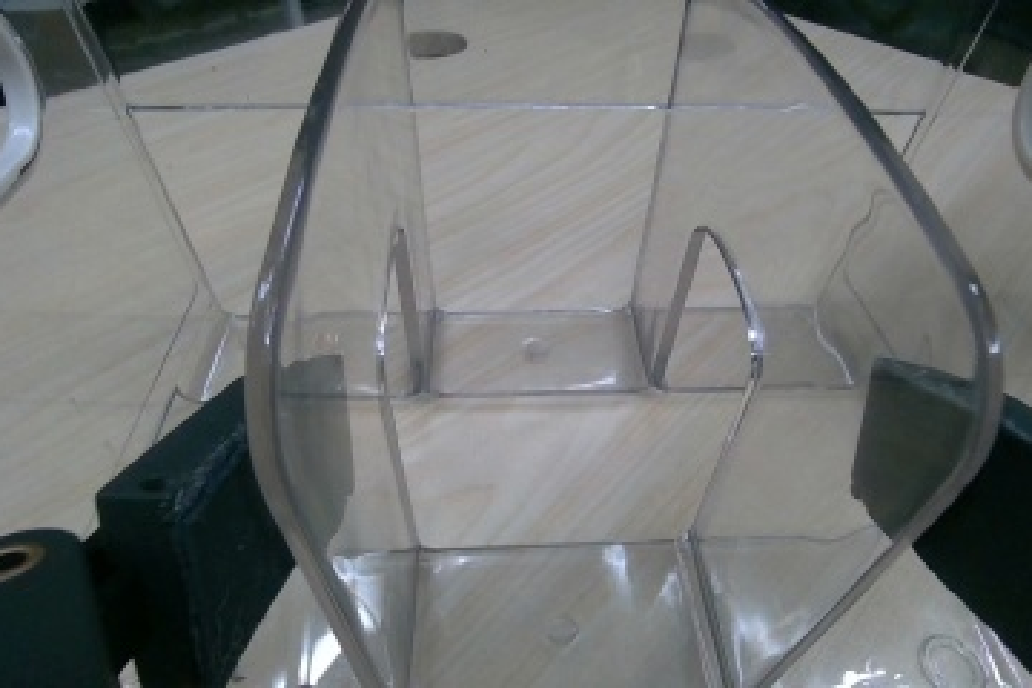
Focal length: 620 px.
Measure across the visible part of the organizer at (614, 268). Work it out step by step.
Real span ≈ 7.5 cm
Opposite edges: (250, 342), (996, 342)
Span in pixels = 996 - 250 = 746 px
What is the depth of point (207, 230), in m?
0.277
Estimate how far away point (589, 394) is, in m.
0.220
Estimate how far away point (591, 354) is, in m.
0.233
